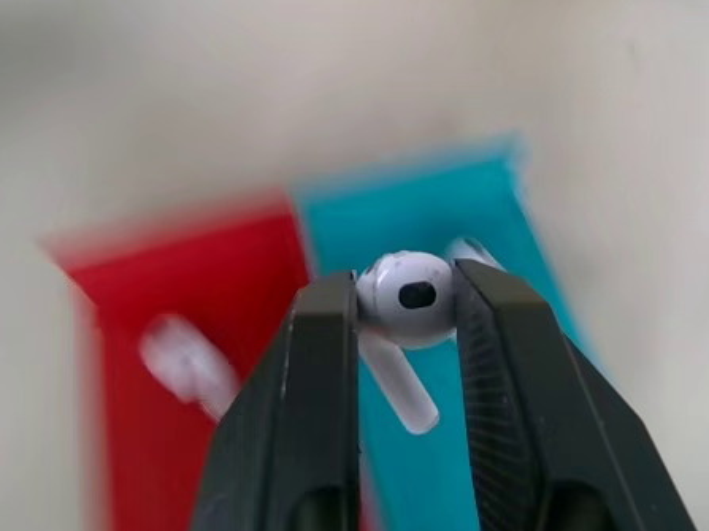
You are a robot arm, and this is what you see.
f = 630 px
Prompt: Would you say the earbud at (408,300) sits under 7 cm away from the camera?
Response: no

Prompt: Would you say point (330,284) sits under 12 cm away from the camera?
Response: yes

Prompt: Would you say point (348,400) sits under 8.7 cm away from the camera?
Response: yes

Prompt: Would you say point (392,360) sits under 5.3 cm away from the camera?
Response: no

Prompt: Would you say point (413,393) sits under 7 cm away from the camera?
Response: no

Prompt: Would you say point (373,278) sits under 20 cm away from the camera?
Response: yes

